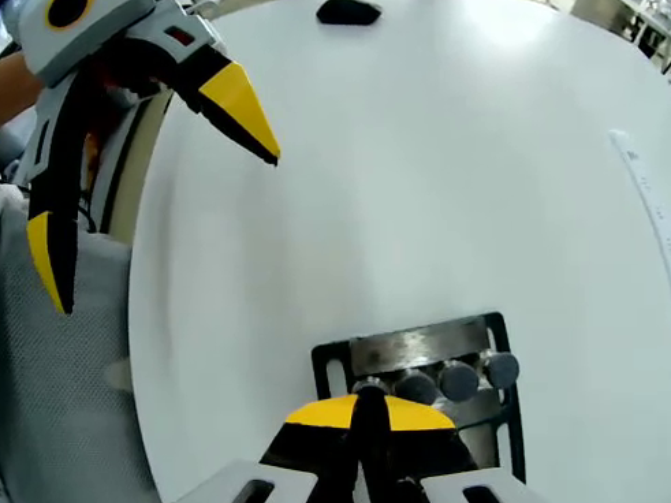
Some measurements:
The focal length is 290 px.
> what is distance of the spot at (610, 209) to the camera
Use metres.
0.195 metres.
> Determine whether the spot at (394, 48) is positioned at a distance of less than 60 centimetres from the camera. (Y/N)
Y.
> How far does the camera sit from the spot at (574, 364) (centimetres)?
15.9 centimetres.
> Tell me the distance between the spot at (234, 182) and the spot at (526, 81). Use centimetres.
36.4 centimetres.
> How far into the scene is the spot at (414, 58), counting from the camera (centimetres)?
28.6 centimetres.
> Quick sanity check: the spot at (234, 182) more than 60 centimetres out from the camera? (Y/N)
N.
